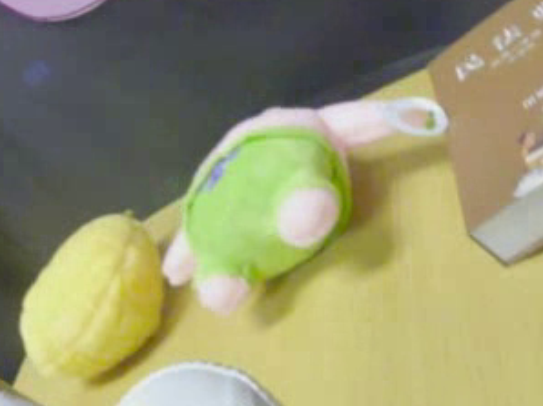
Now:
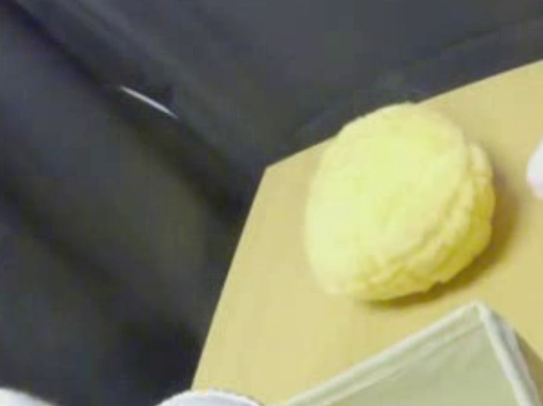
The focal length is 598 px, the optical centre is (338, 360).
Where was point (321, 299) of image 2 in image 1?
[57, 379]
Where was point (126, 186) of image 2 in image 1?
out of view
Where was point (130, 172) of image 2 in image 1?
out of view
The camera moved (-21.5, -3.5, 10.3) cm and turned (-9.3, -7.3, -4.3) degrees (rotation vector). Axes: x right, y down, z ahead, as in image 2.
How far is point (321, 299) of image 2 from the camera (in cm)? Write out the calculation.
Match in image 1: (57, 379)
Lens distortion: too large to triangulate
Depth by eye: about 54.3 cm
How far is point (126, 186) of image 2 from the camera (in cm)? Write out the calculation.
Match in image 1: out of view, so can't triangulate
Depth by eye: about 74.4 cm
